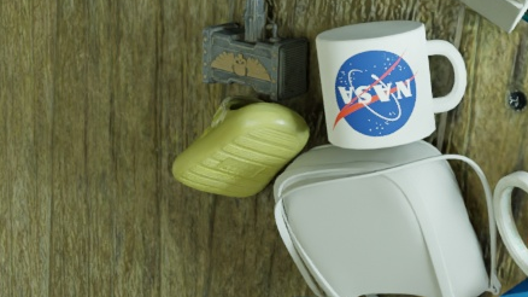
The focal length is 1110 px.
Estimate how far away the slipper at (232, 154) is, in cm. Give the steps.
Edges: (280, 103), (205, 192)
Physical span across the line of sight ~ 10.8 cm
Span in pixels = sqrt((280 - 205)**2 + (192 - 103)**2) = 116 px
Depth = focal length * physical span / span in pixels = 1110 * 10.8 / 116 = 103.3 cm
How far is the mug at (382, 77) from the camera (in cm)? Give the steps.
Edges: (320, 85), (467, 85)
Physical span across the line of sight ~ 12.3 cm
Span in pixels = 467 - 320 = 147 px
Depth = focal length * physical span / span in pixels = 1110 * 12.3 / 147 = 92.9 cm
